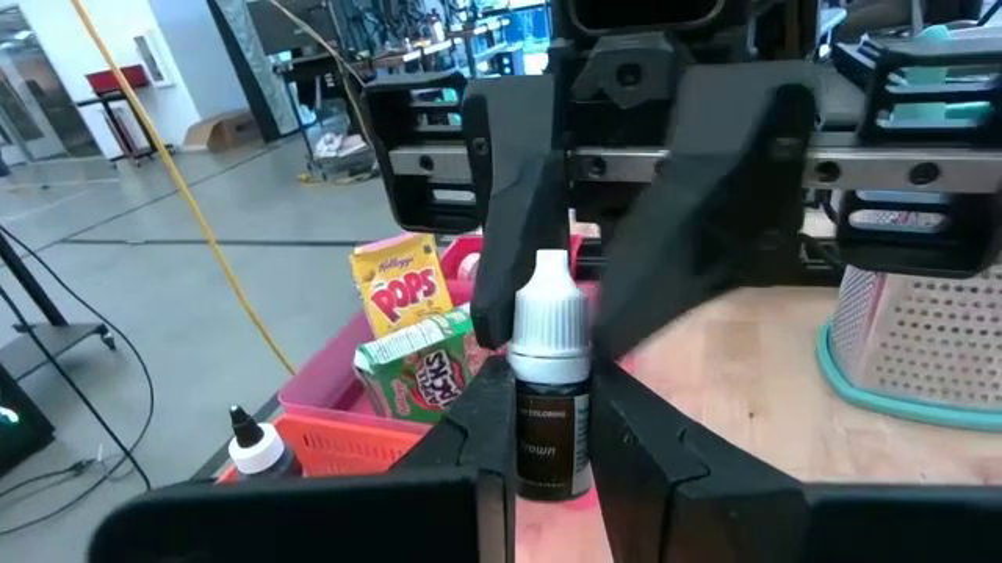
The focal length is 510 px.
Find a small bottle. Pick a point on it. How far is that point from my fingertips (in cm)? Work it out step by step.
Where the fingertips would meet: at (552, 375), depth ≈ 11.0 cm
Small bottle: at (548, 351), depth ≈ 9.4 cm
Ahead = object depth − fingertip depth = 9.4 − 11.0 = -1.6 cm
Right of the fingertips ≈ -0.2 cm
Down from the fingertips ≈ -0.7 cm
Distance = √(ahead² + right² + down²) = √((-1.6)² + (-0.2)² + (-0.7)²) = 1.8 cm
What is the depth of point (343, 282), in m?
2.592
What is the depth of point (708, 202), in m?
0.108
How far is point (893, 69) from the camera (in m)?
0.117
